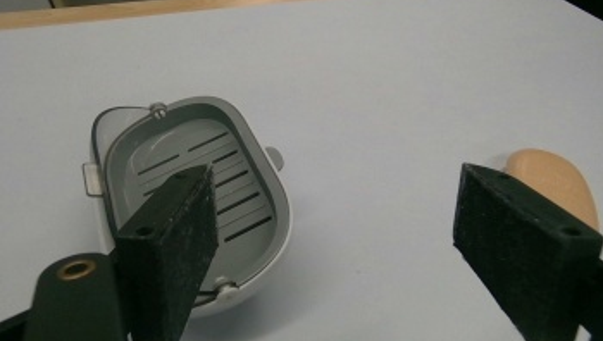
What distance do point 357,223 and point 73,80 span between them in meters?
0.25

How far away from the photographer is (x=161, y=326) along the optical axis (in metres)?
0.07

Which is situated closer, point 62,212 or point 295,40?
point 62,212

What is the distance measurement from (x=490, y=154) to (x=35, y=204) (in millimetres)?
323

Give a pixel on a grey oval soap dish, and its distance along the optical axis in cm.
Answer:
(242, 195), 19.3 cm

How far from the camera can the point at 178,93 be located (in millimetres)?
302

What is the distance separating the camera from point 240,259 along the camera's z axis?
0.566 feet

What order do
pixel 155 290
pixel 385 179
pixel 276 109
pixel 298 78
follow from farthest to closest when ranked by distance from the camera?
pixel 298 78
pixel 276 109
pixel 385 179
pixel 155 290

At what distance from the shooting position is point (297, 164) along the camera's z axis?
26.7cm

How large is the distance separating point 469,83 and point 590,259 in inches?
13.33

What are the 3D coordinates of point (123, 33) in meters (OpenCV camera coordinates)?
(-0.171, -0.131, 0.351)

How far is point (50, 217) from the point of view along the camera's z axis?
21.3cm

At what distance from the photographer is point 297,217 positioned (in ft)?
0.77

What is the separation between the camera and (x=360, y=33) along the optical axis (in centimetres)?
41.1

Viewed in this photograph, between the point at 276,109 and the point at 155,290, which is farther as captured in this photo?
the point at 276,109

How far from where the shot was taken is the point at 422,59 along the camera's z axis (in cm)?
38.9

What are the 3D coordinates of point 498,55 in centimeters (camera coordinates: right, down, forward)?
(22.0, -12.8, 41.6)

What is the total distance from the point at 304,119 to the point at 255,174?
0.380 feet
